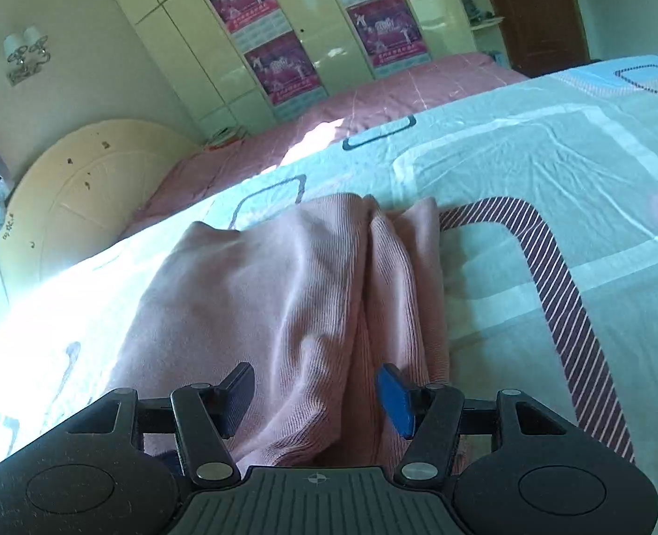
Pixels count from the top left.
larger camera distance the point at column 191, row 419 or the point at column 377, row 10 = point at column 377, row 10
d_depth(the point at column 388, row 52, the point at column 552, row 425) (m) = 1.91
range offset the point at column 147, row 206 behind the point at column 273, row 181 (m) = 1.19
